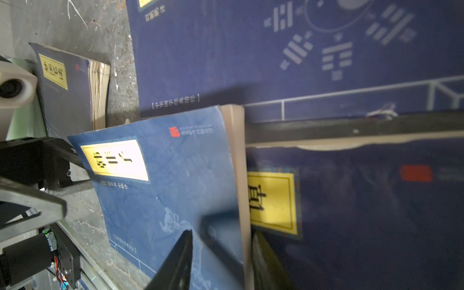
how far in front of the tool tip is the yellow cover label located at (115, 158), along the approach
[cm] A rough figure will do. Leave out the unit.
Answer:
5
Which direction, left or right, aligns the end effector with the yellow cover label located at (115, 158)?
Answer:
left
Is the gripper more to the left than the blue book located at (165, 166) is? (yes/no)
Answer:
No
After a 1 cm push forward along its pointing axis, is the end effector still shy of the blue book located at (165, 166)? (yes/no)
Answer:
Yes
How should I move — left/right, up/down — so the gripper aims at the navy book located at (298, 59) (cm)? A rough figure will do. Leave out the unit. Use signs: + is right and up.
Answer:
[4, 9]
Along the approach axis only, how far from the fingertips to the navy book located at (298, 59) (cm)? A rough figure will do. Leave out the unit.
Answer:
2
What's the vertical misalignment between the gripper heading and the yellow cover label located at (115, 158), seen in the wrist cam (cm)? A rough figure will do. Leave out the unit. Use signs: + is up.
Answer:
2
